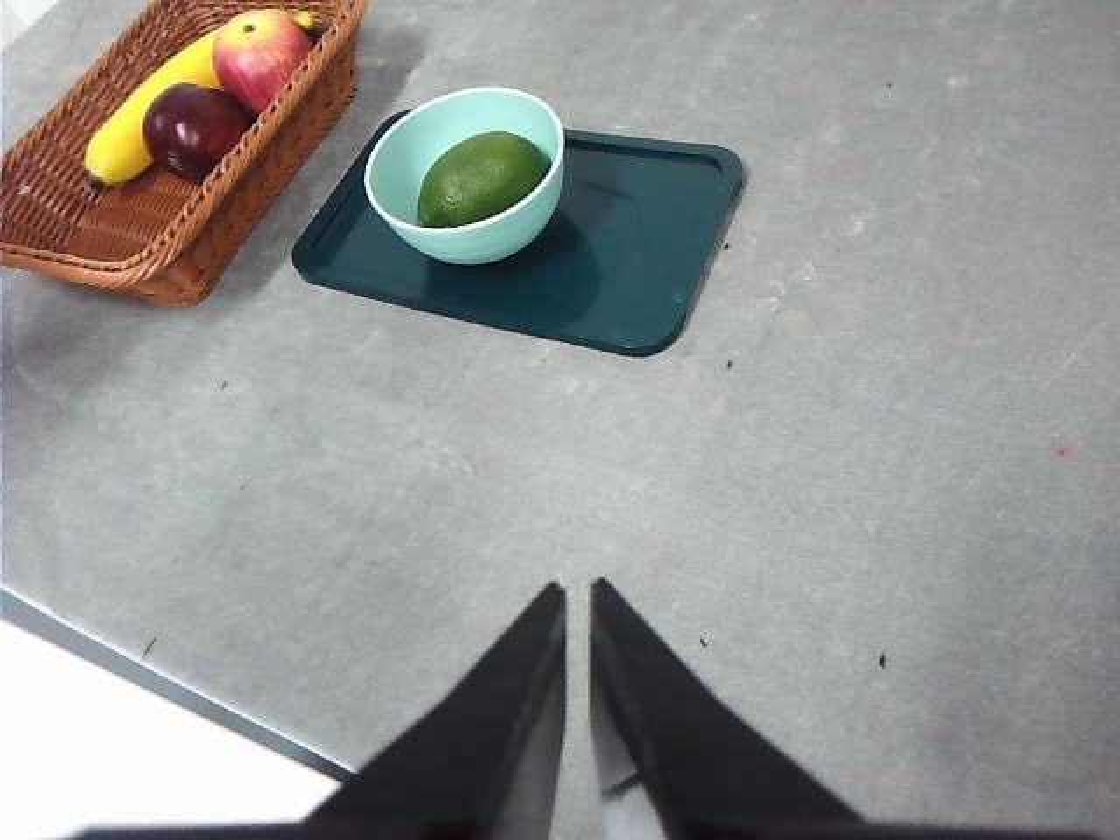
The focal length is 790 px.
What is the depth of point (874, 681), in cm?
32.8
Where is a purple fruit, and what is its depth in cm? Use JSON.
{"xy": [189, 123], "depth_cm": 52.5}
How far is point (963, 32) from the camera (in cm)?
52.7
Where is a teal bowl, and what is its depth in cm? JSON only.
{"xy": [461, 230], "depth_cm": 43.0}
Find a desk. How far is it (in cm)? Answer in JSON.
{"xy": [839, 489], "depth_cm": 37.5}
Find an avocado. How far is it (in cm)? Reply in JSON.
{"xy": [482, 177], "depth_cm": 46.2}
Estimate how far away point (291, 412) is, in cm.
46.0
